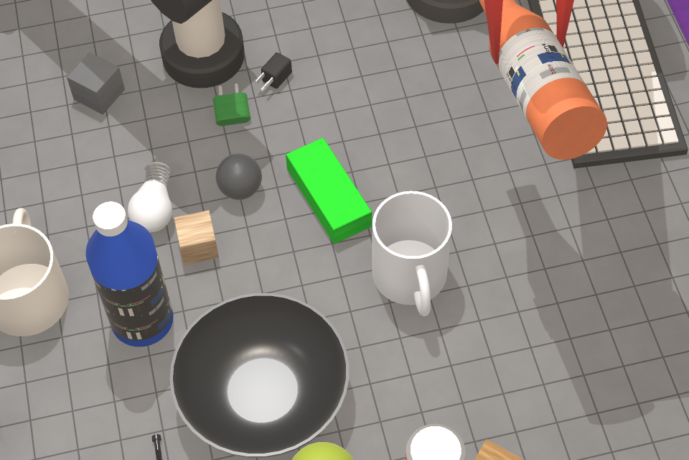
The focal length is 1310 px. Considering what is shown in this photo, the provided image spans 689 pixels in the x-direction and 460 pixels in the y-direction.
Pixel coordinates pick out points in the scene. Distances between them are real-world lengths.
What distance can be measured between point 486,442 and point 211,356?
0.966 ft

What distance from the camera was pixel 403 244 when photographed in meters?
1.427

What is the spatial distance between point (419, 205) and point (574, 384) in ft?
0.796

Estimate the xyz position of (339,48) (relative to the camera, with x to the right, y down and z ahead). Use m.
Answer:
(-0.006, -0.217, 1.575)

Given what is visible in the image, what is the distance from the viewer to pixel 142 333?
4.423 feet

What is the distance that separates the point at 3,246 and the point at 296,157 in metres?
0.329

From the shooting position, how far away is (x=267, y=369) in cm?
135.2

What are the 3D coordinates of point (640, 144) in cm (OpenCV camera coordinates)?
(33.3, -9.6, 147.5)

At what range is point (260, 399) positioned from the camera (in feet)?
4.380

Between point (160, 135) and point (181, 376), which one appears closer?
point (181, 376)

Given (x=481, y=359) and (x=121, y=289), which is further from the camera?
(x=481, y=359)

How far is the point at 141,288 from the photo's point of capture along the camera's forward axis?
50.22 inches

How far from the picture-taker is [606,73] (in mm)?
1531

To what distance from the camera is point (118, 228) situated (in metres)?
1.210

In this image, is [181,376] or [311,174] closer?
[181,376]

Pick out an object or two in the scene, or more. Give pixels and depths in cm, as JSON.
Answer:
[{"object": "ball", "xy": [238, 176], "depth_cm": 142.5}, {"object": "plug", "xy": [231, 108], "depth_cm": 151.3}]

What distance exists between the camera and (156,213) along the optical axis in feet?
4.625

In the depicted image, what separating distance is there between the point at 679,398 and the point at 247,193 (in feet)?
1.653
